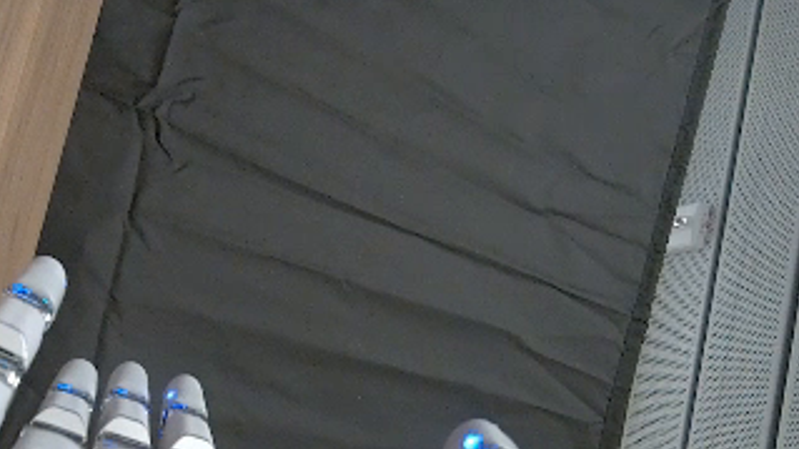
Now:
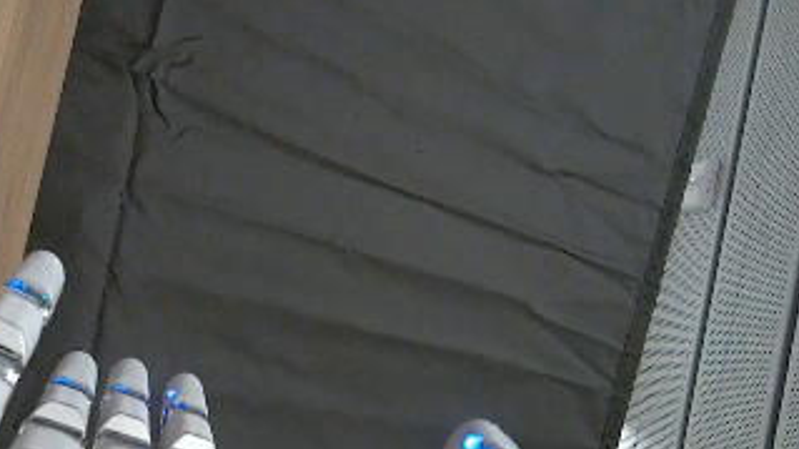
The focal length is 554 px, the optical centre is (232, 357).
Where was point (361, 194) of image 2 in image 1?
[356, 227]
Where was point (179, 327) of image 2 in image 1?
[177, 351]
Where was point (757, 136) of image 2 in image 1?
[747, 180]
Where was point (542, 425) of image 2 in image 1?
out of view
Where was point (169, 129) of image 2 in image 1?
[171, 162]
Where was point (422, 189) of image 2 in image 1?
[414, 224]
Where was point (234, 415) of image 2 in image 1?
[231, 438]
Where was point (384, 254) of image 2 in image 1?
[377, 285]
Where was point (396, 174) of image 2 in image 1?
[390, 209]
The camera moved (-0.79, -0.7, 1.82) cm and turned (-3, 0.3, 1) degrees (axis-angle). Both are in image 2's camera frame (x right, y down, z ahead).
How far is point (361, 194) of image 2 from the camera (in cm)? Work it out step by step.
In image 1: (356, 227)
Lens distortion: small, but non-square pixels can throw off triangulation
Estimated depth ≈ 69.0 cm
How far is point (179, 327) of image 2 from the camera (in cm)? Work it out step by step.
In image 1: (177, 351)
Lens distortion: small
With the camera's turn undone = (177, 351) rotated by (3, -0.3, -1) degrees = (174, 323)
Parallax in x = 174 - 179 = -5 px, too small to triangulate
Estimated depth ≈ 62.5 cm
